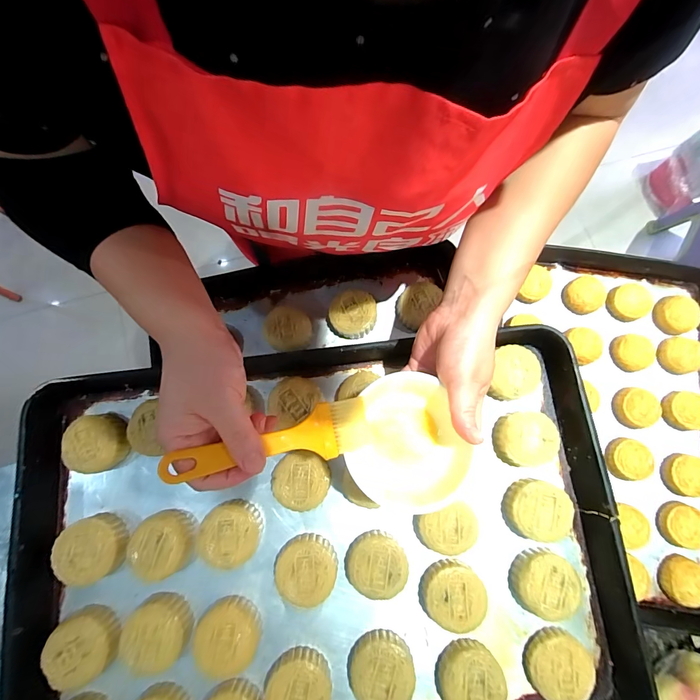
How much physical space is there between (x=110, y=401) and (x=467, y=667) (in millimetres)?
473

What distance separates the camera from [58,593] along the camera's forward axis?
0.372 metres

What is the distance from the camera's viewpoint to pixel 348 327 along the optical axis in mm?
452

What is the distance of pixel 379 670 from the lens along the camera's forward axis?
340 mm

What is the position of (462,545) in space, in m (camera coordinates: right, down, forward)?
(0.117, 0.202, 0.363)

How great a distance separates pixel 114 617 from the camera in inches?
14.53

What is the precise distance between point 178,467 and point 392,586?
25.7cm

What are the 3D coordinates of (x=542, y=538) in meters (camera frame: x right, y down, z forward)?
(0.200, 0.196, 0.365)

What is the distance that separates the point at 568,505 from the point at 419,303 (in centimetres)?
27.8

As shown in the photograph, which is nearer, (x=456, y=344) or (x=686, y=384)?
(x=456, y=344)

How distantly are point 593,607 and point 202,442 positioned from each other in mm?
440

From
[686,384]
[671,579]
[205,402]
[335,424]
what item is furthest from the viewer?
[686,384]

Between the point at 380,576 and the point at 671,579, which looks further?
the point at 671,579

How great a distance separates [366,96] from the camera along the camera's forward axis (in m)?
0.174

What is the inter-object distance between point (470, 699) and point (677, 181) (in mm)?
1645

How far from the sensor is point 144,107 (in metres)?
0.169

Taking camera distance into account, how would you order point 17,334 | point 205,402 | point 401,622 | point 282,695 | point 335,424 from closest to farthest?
point 205,402 < point 335,424 < point 282,695 < point 401,622 < point 17,334

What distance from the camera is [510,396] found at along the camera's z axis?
1.313 feet

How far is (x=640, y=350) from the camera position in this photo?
2.038 feet

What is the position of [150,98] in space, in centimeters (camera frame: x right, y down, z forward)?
(-9.4, -11.8, 16.5)

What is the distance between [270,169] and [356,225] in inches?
3.06

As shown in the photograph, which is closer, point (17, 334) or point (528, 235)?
point (528, 235)

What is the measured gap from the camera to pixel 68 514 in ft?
1.271
